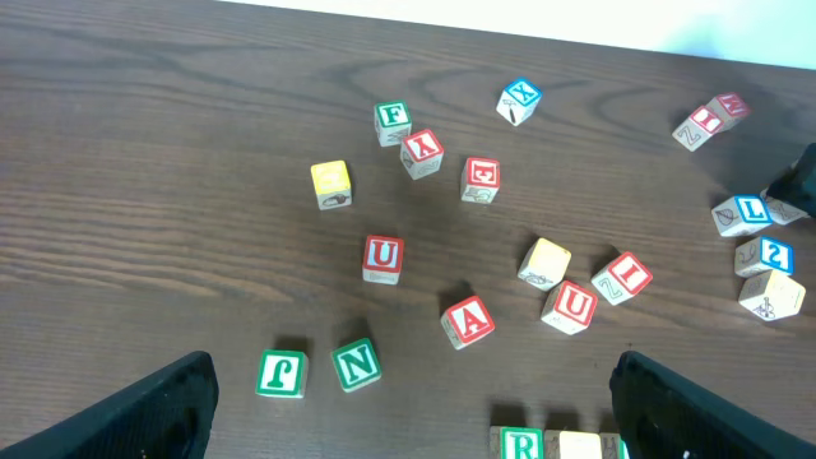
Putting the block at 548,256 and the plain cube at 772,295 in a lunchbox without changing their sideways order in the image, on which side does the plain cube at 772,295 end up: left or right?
Right.
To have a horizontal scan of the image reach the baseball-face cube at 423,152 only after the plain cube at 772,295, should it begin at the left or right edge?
Right.
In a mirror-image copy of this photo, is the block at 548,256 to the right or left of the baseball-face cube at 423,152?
Left.
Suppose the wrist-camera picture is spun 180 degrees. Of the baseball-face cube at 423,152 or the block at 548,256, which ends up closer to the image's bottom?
The baseball-face cube.
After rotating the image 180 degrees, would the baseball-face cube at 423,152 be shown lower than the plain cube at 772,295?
Yes.
